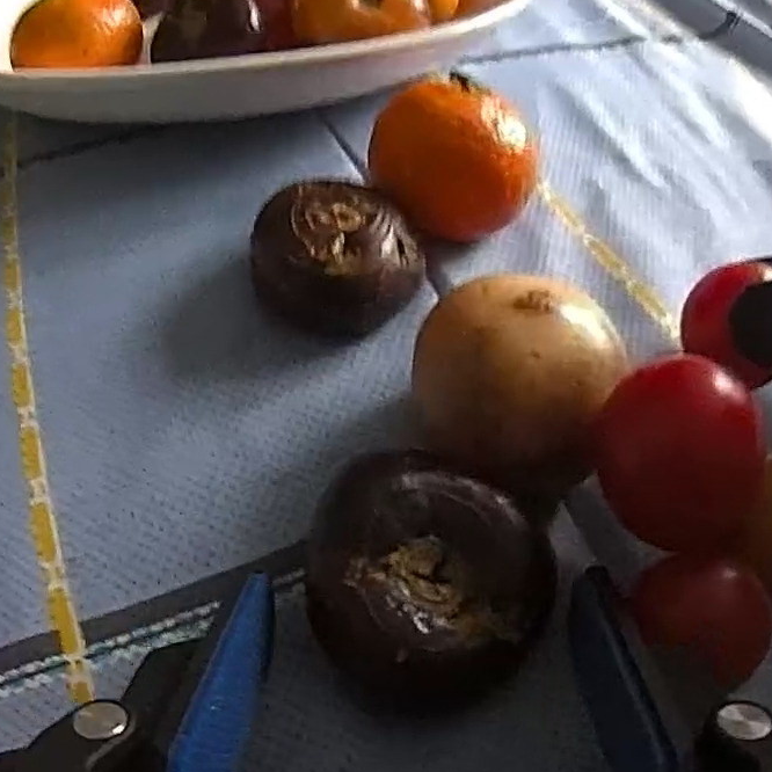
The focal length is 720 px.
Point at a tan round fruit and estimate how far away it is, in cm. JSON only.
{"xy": [518, 371], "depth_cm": 12.4}
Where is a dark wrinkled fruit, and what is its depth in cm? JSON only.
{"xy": [431, 580], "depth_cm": 11.4}
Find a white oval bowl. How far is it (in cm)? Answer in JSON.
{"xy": [246, 81], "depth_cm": 18.1}
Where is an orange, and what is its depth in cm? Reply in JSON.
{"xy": [454, 157], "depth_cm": 16.6}
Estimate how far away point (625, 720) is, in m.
0.086
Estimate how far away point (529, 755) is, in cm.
11.2
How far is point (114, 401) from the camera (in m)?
0.152
